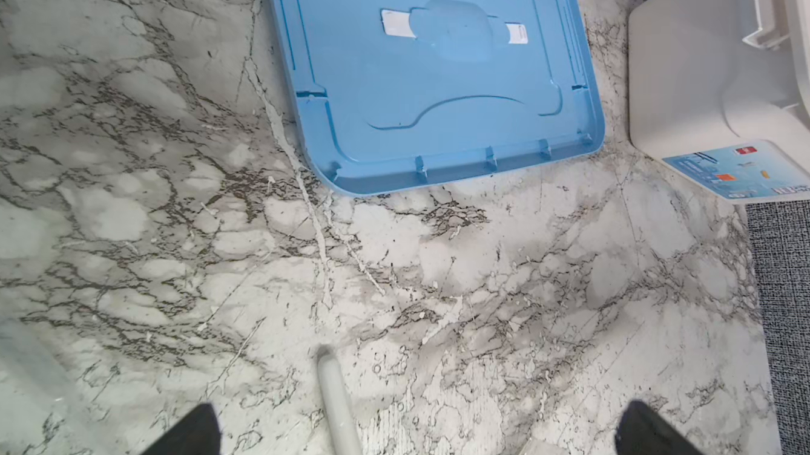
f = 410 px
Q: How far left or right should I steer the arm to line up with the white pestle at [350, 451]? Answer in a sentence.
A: For the fingers to line up with the white pestle at [350, 451], the hand should shift 3.8 cm left.
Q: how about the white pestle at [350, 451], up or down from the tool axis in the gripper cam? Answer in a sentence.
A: For the fingers to point right at the white pestle at [350, 451], the wrist-cam view says move down.
